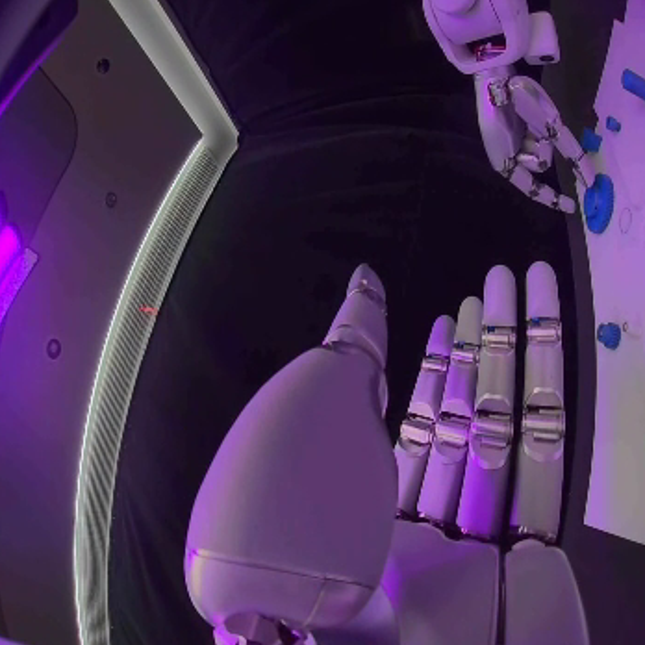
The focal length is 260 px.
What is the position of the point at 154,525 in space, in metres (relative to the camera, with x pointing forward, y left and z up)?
(0.729, 0.667, -0.569)

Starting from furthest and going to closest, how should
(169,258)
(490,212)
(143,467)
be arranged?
(169,258), (143,467), (490,212)

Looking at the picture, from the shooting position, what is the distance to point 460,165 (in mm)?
771

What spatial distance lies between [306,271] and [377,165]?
0.444m

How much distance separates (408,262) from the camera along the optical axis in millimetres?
696

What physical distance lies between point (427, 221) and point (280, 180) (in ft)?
2.397

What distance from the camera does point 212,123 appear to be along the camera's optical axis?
1500mm

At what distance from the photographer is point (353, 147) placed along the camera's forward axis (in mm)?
1041

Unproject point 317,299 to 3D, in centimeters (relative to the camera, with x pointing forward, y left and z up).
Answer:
(78.1, 1.4, 5.7)

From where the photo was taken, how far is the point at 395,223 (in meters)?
0.773

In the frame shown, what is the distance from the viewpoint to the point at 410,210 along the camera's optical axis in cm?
77.0

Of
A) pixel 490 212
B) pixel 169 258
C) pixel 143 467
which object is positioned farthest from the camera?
pixel 169 258

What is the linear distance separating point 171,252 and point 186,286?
0.261 m

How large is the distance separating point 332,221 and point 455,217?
0.412 metres

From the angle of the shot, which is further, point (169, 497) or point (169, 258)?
point (169, 258)

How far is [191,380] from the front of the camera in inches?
35.39

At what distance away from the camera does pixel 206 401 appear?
0.828 m

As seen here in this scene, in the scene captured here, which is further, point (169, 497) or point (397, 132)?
point (397, 132)

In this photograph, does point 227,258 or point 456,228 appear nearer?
point 456,228

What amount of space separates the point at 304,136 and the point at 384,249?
2.822ft

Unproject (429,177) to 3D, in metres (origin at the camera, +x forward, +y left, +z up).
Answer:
(0.801, -0.354, 0.422)

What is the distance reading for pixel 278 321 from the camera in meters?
0.815

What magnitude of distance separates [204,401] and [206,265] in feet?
1.780
